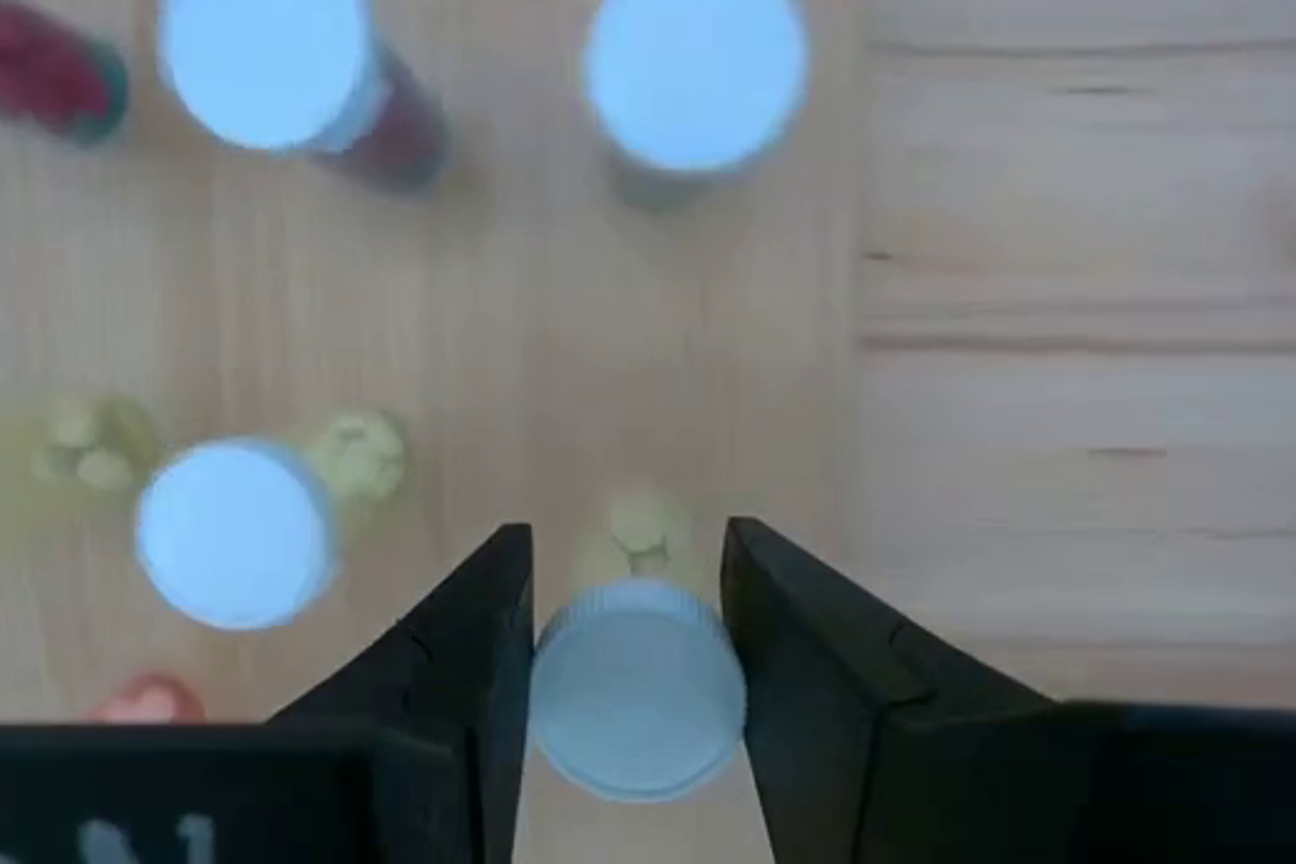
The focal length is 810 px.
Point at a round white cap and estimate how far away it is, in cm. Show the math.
Pixel: (237, 530)
Opposite edges: (137, 533), (336, 533)
Span in the image = 336 - 137 = 199 px
Actual span ≈ 2.8 cm
Depth = focal length * actual span / span in the image = 810 * 2.8 / 199 = 11.4 cm
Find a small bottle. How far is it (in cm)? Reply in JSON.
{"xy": [286, 73], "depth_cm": 10.0}
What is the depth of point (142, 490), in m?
0.18
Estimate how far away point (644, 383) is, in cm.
16.4
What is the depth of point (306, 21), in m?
0.10
